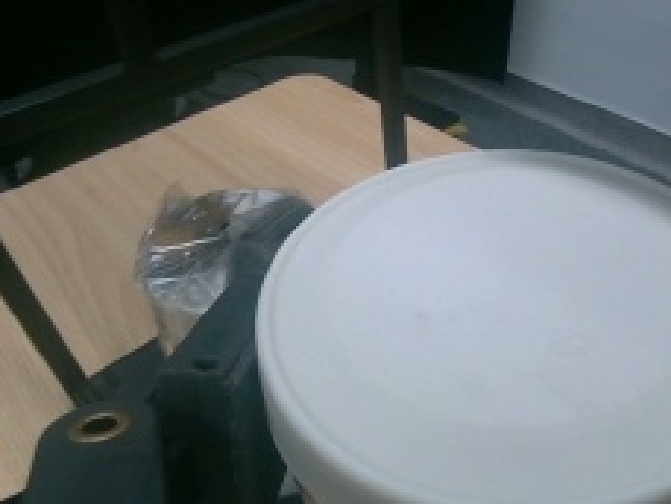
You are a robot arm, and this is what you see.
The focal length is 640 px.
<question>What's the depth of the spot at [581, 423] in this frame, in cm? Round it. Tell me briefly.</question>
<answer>The spot at [581, 423] sits 6 centimeters from the camera.</answer>
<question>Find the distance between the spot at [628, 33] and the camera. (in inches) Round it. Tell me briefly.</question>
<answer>The depth of the spot at [628, 33] is 56 inches.</answer>
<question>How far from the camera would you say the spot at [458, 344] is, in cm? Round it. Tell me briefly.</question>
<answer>The spot at [458, 344] sits 7 centimeters from the camera.</answer>
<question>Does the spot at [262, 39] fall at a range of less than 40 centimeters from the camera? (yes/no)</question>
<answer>yes</answer>
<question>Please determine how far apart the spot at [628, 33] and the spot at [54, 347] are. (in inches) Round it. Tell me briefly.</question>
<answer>Measured in 3D, the distance from the spot at [628, 33] to the spot at [54, 347] is 60 inches.</answer>
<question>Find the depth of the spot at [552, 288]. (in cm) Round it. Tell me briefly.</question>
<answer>The camera sees the spot at [552, 288] at a depth of 7 centimeters.</answer>
